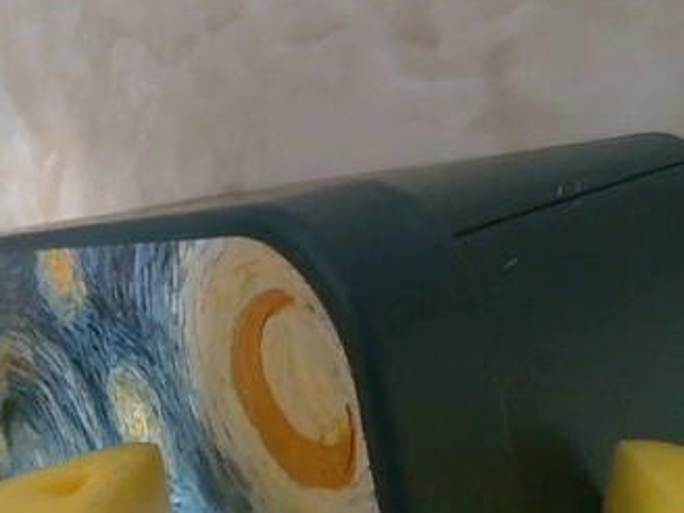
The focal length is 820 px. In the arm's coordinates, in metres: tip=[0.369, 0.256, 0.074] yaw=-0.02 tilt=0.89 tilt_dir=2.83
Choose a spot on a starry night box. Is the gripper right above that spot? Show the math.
Starry night box: pixel (386, 374)
Where the gripper would land: (389, 483)
Error right in the image ≈ 0.011 m
Error up in the image ≈ 0.020 m
Image right, in the arm's axes = (cos(yaw), sin(yaw)) = (cos(-0.02), sin(-0.02)) = (1.000, -0.020)
Image up, in the arm's axes = (-sin(yaw), cos(yaw)) = (0.020, 1.000)
Move = error right × image right + error up × image up = 0.011 × (1.000, -0.020) + 0.020 × (0.020, 1.000) = (0.011, 0.020) m
Goal = tip + move = (0.369, 0.256) + (0.011, 0.020) = (0.380, 0.276) m
Length of the move = √(0.011² + 0.020²) = 0.023 m
Lined up (within 0.02 m)? 0.023 ≥ 0.02, so no
